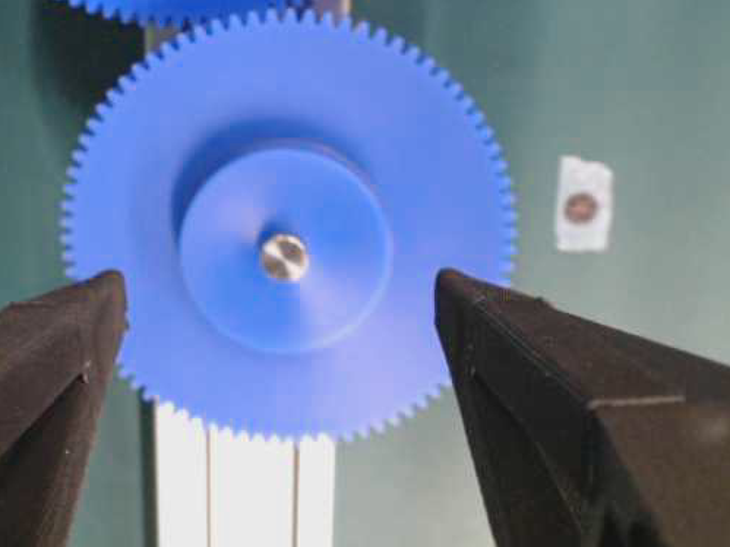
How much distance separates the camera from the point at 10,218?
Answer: about 0.316 meters
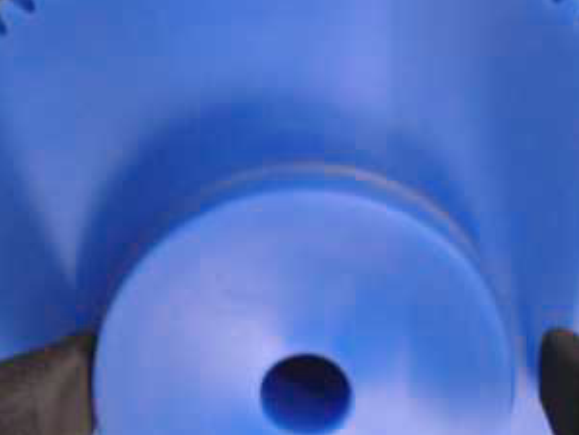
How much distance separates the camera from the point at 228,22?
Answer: about 0.167 meters
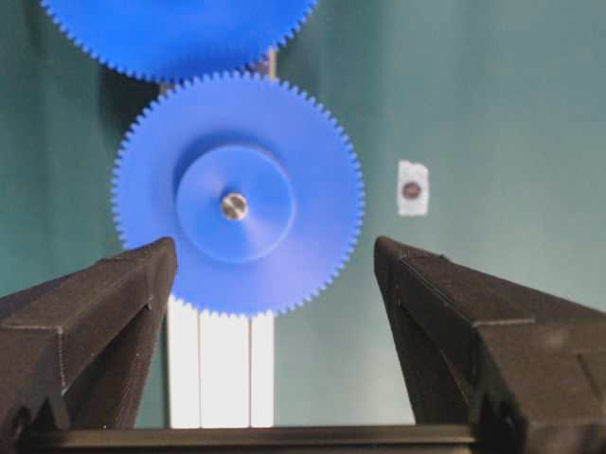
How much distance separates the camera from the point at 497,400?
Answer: about 0.091 meters
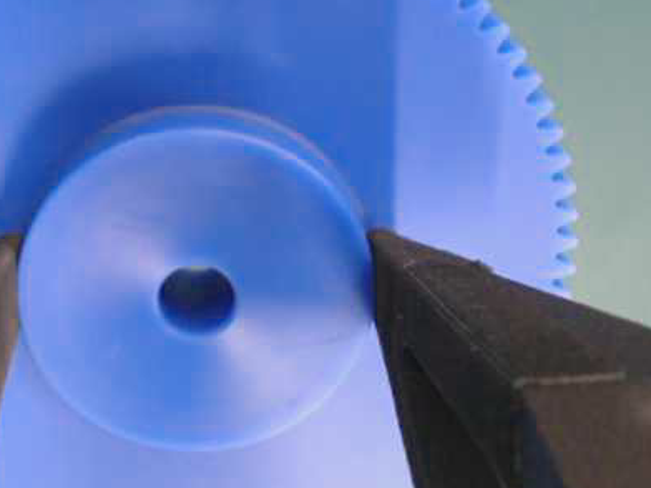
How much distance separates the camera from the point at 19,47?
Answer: about 0.163 meters
